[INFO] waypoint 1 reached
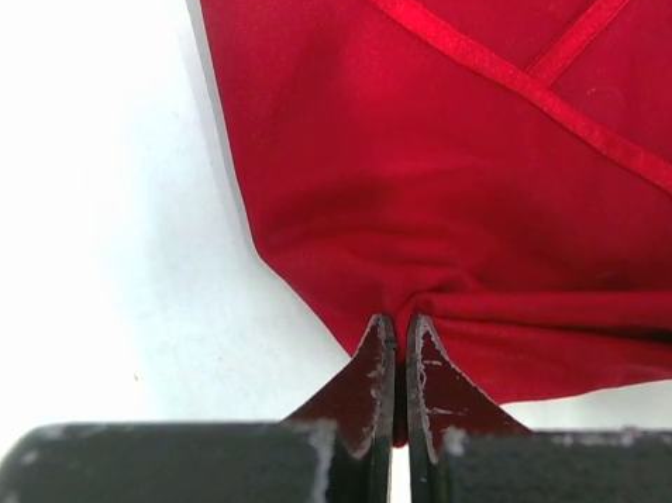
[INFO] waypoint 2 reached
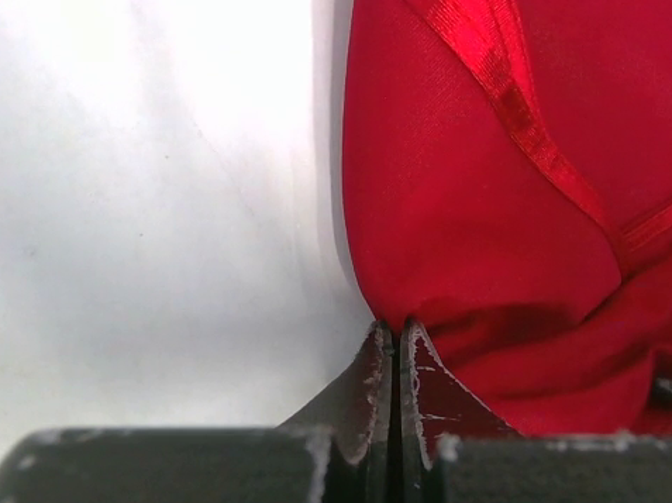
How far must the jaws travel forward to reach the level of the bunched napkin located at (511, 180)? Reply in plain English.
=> The axial distance from the jaws to the bunched napkin located at (511, 180) is 3.0 cm.
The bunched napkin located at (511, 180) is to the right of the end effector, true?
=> Yes.
